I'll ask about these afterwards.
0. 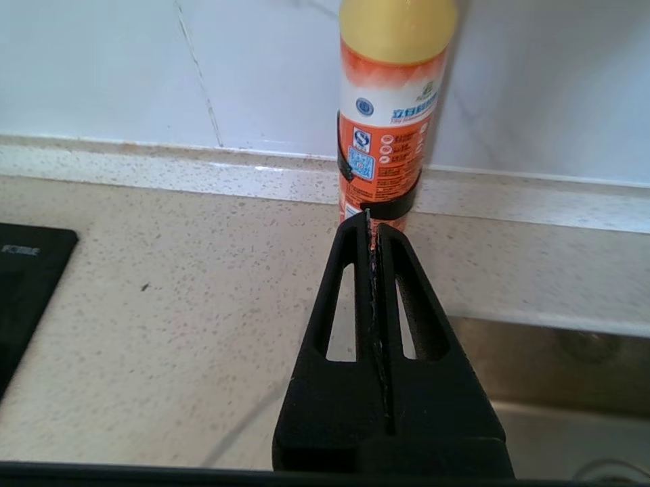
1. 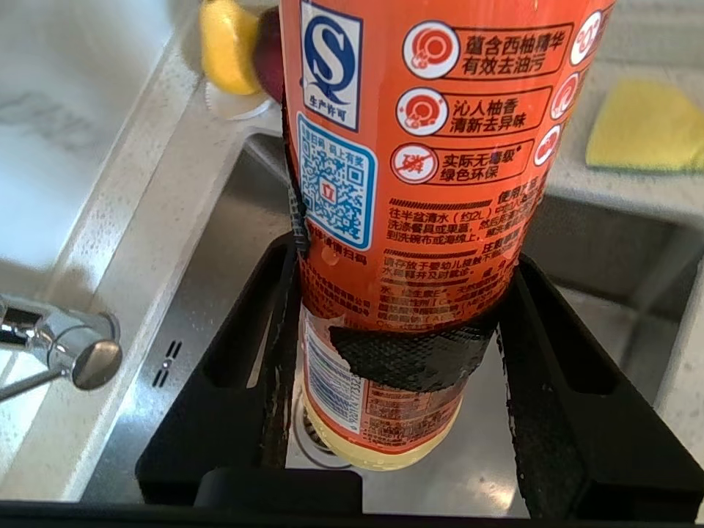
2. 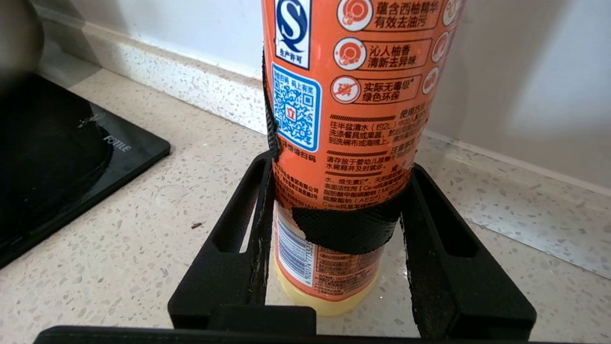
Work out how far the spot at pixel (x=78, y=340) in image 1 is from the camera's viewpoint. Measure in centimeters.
Seen from the camera, the spot at pixel (x=78, y=340) in image 1 lies at a depth of 37.8 cm.
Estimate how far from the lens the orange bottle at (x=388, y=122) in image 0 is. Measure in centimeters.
The orange bottle at (x=388, y=122) in image 0 lies at roughly 22.7 cm from the camera.
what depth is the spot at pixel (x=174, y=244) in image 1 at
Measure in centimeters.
The camera sees the spot at pixel (x=174, y=244) in image 1 at a depth of 47.2 cm.
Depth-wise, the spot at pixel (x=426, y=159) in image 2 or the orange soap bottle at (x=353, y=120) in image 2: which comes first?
Of the spot at pixel (x=426, y=159) in image 2 and the orange soap bottle at (x=353, y=120) in image 2, the one in front from the camera's view is the orange soap bottle at (x=353, y=120) in image 2.
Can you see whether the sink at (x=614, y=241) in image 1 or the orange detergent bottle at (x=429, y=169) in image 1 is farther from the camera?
Depth comparison of the sink at (x=614, y=241) in image 1 and the orange detergent bottle at (x=429, y=169) in image 1: the farther is the sink.
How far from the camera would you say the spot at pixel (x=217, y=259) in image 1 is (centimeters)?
The spot at pixel (x=217, y=259) in image 1 sits 49.4 cm from the camera.
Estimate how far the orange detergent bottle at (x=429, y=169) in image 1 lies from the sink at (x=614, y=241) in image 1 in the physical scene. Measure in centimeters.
A string stretched from the sink at (x=614, y=241) in image 1 to the orange detergent bottle at (x=429, y=169) in image 1 would measure 33.3 cm.
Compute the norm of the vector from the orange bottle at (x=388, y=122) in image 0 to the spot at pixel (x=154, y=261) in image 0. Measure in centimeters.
Between the orange bottle at (x=388, y=122) in image 0 and the spot at pixel (x=154, y=261) in image 0, the distance is 22.6 cm.
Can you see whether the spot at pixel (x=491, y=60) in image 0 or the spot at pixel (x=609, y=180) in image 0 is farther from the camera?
Between the spot at pixel (x=491, y=60) in image 0 and the spot at pixel (x=609, y=180) in image 0, the one lying at greater depth is the spot at pixel (x=609, y=180) in image 0.
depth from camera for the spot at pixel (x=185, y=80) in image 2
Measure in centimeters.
The spot at pixel (x=185, y=80) in image 2 has a depth from the camera of 27.9 cm.
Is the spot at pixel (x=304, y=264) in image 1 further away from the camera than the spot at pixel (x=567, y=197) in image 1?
no
